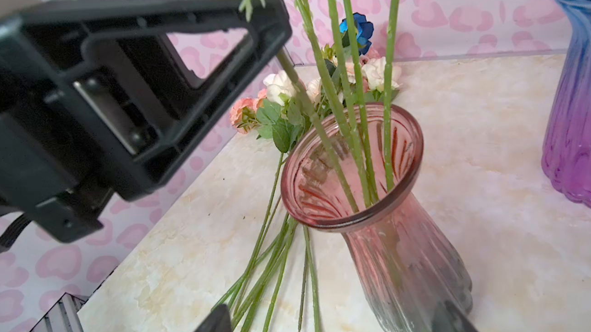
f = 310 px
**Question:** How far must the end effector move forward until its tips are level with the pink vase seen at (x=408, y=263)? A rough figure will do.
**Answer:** Something like 0.10 m.

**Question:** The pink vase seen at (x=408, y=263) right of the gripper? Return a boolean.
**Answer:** True

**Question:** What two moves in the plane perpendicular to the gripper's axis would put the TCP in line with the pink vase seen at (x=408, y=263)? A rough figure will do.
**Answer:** Move 0.06 m right and 0.09 m down.

